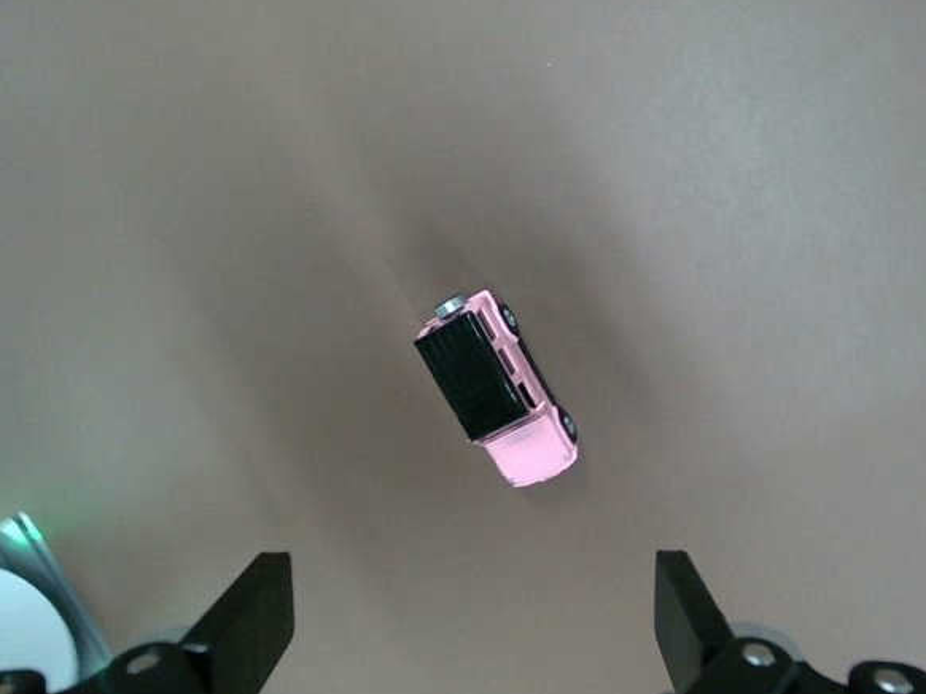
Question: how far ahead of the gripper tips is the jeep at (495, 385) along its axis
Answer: Projected onto the approach axis, the distance from the fingertips to the jeep at (495, 385) comes to 195 millimetres.

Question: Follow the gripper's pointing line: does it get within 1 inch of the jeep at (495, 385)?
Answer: Yep

